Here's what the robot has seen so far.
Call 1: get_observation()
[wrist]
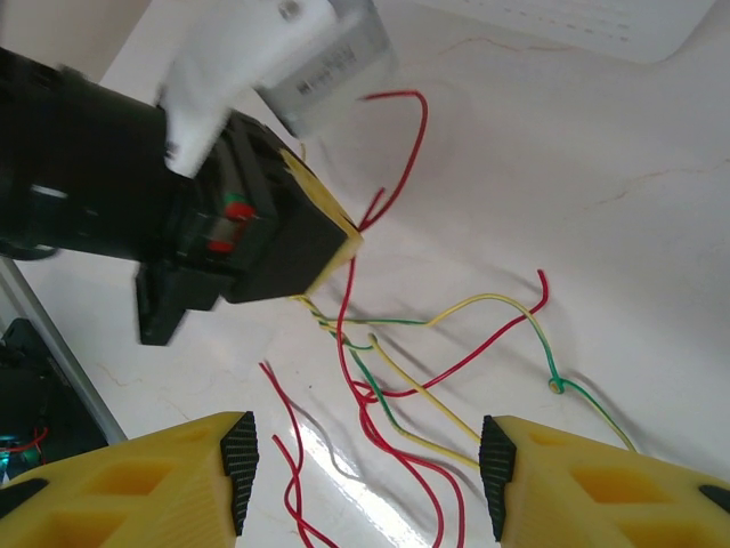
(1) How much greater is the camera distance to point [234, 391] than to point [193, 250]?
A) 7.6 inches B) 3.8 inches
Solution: A) 7.6 inches
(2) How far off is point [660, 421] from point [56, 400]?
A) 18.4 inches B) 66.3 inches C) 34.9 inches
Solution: A) 18.4 inches
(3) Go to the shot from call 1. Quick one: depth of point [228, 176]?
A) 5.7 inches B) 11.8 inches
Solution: A) 5.7 inches
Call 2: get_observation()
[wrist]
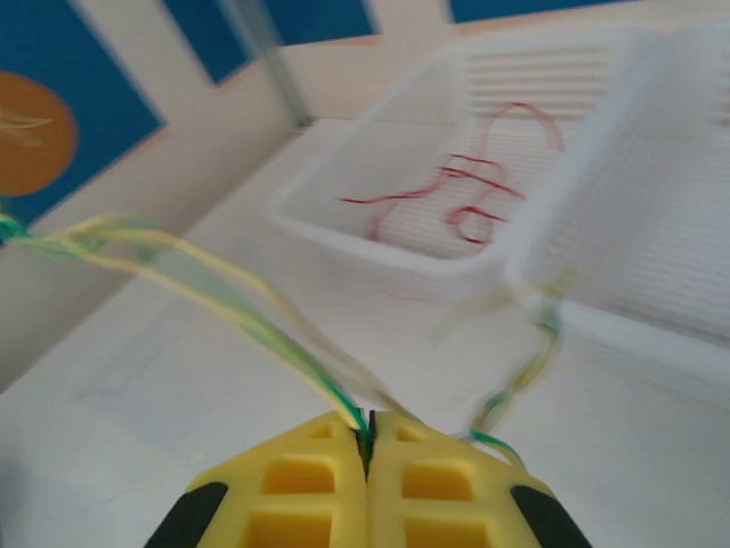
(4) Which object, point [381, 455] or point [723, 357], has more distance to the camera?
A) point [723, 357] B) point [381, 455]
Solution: A) point [723, 357]
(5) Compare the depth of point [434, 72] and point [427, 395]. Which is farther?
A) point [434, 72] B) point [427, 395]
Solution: A) point [434, 72]
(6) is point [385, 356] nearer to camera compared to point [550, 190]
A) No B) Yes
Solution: A) No
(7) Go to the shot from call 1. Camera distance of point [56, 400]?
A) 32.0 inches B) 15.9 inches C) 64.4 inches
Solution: B) 15.9 inches
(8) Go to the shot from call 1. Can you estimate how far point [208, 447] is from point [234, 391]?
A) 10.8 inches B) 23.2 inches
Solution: A) 10.8 inches
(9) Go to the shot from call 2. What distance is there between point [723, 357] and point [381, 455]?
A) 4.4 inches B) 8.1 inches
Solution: B) 8.1 inches
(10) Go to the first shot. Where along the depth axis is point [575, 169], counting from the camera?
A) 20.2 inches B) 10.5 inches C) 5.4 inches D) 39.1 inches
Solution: B) 10.5 inches
